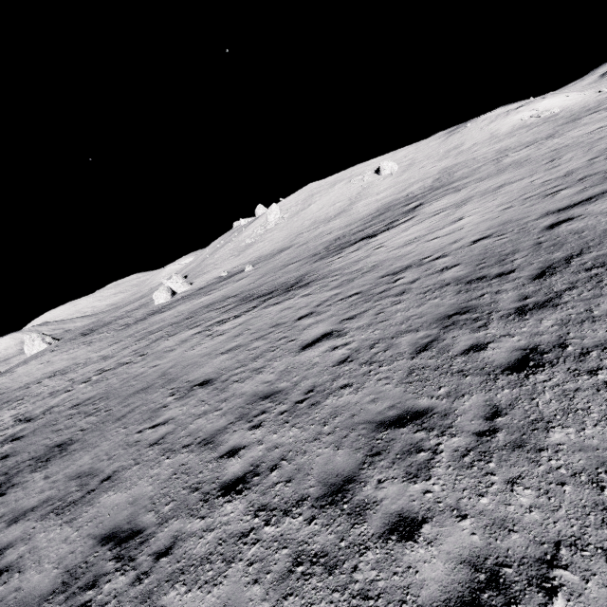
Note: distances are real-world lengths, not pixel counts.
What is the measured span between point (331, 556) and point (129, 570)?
361cm

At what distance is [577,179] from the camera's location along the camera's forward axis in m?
15.3

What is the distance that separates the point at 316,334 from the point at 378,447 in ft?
19.9

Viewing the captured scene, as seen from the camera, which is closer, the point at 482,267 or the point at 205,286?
the point at 482,267

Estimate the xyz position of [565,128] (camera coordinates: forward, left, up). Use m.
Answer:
(32.28, -27.89, 18.61)

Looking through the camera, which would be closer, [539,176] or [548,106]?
[539,176]

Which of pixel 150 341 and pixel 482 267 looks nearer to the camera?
pixel 482 267

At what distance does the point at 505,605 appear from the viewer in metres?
2.86

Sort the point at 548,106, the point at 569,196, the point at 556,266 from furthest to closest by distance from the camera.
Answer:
the point at 548,106, the point at 569,196, the point at 556,266

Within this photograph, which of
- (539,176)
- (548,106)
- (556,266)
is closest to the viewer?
(556,266)

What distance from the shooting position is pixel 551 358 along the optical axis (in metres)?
5.39

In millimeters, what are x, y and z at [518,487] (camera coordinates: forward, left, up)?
(3736, -2645, -2259)

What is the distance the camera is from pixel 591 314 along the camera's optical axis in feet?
19.7

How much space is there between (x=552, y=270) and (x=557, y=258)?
0.89m

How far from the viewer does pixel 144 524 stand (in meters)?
5.84

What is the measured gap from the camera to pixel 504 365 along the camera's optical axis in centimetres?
573

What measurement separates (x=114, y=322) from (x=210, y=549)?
49.5 m

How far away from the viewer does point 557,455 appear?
388 centimetres

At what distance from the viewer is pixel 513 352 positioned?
19.5ft

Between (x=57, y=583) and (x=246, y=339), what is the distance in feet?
30.9

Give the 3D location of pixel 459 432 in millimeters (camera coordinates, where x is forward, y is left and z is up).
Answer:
(4805, -2470, -2034)

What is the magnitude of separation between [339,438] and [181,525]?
320 centimetres

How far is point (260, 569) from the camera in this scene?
13.5ft
